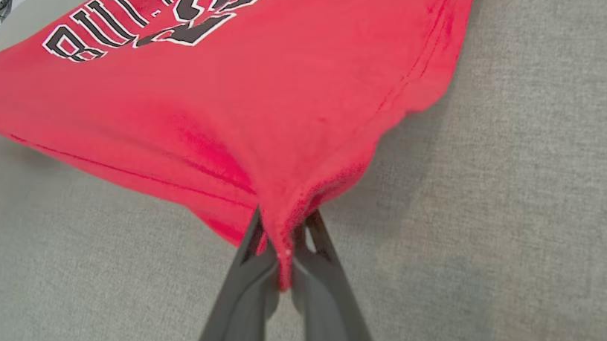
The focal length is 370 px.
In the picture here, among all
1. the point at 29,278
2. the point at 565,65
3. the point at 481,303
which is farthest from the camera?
the point at 29,278

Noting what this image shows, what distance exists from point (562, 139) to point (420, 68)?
2.82 inches

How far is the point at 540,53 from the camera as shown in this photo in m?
0.191

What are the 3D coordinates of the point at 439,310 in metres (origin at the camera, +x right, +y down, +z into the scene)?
(0.059, 0.062, 0.165)

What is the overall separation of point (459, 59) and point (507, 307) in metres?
0.128

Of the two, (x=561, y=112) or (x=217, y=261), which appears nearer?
(x=561, y=112)

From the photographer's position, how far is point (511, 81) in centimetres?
19.0

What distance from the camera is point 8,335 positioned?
270 millimetres

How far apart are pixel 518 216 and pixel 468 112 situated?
0.057m

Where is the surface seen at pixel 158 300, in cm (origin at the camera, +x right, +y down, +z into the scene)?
(-9.0, 8.1, 22.0)

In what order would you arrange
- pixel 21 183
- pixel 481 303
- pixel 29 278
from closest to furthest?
pixel 481 303, pixel 29 278, pixel 21 183

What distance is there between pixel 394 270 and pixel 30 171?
328 mm

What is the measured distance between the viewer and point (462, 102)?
0.637ft

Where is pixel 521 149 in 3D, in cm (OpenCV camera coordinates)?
(10.1, -1.0, 17.6)

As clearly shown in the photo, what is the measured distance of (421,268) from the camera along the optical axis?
17.2 centimetres

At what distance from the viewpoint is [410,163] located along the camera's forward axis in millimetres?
191

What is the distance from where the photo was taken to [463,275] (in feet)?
0.543

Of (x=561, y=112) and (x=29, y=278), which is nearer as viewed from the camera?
(x=561, y=112)

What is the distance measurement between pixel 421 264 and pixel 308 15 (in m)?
0.159

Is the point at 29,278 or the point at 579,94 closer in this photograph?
the point at 579,94

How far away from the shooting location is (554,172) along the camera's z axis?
0.168 meters

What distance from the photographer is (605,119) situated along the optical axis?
0.169 m

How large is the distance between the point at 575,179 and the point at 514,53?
7.2cm
